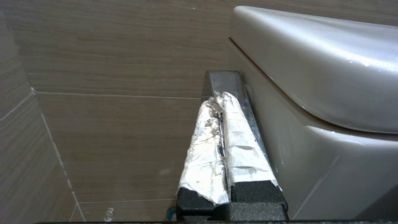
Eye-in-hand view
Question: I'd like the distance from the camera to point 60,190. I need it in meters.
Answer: About 0.519 m.

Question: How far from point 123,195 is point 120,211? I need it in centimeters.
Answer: About 8.9 cm.

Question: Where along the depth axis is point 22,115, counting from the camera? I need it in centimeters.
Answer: About 36.9 cm.

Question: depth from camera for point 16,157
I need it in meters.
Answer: About 0.363 m.

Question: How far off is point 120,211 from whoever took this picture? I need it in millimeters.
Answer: About 660 mm.

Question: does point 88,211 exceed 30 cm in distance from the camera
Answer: Yes.

